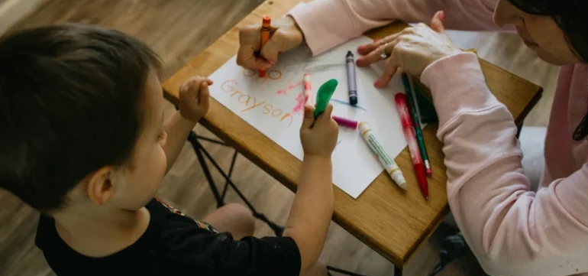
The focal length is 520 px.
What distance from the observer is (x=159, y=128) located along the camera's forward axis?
0.63 m

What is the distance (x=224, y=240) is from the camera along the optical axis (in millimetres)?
693

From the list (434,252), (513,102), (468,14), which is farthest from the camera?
(434,252)

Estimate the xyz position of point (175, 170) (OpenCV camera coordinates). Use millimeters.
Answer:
(-364, 98, 1597)

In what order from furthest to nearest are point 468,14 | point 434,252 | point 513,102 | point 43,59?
point 434,252
point 468,14
point 513,102
point 43,59

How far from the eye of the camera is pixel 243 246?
688 millimetres

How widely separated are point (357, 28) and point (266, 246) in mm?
434

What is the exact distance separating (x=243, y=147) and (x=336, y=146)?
5.7 inches

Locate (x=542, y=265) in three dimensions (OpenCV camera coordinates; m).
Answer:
(0.30, 0.16, 0.64)

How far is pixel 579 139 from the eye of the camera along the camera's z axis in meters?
0.72

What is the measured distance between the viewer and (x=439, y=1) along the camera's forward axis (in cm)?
95

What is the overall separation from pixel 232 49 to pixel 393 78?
0.30m

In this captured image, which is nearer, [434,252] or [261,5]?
[261,5]

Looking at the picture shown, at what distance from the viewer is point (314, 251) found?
2.43 feet

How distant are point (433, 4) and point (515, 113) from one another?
281 mm

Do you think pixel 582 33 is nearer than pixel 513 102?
Yes

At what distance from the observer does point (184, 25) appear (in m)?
1.98

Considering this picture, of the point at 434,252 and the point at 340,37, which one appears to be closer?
the point at 340,37

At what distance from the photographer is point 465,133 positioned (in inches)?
28.1

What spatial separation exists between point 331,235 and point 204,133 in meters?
0.55

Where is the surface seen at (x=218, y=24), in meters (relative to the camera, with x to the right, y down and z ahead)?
(-0.28, -0.43, 1.95)

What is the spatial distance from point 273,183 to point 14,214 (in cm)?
77

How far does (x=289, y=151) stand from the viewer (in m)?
0.79
